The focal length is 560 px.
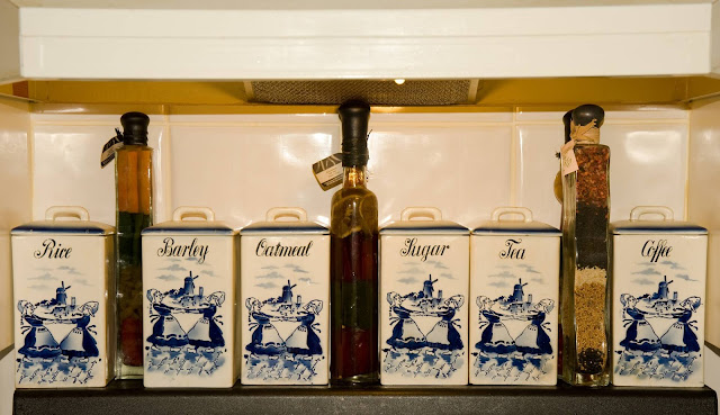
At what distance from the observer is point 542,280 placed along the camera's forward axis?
689 millimetres

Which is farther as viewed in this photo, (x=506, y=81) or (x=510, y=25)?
(x=506, y=81)

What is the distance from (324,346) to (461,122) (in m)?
0.41

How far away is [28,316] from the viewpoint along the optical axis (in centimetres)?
69

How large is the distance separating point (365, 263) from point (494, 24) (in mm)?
318

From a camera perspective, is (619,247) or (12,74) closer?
(12,74)

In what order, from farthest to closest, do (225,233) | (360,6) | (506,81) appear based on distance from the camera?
(506,81)
(225,233)
(360,6)

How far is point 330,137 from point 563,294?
41 centimetres

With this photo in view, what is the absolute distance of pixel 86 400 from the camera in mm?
671

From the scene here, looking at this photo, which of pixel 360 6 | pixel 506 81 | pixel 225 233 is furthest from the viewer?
pixel 506 81

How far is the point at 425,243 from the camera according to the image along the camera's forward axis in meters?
0.69

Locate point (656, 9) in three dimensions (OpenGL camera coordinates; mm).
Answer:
(299, 200, -567)

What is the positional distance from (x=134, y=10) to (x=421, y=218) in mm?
492

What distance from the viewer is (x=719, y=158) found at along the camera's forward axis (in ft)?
2.51

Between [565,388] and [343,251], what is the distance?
1.04 feet

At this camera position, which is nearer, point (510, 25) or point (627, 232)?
point (510, 25)

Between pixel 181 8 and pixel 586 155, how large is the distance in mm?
491

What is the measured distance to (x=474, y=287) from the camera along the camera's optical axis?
0.70 meters

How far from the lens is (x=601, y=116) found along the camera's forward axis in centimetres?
71

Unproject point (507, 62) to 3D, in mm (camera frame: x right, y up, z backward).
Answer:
(151, 148, -574)

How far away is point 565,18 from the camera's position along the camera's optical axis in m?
0.57

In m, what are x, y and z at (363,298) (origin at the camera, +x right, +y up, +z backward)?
(0.00, -0.11, -0.70)

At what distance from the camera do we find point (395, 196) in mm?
872
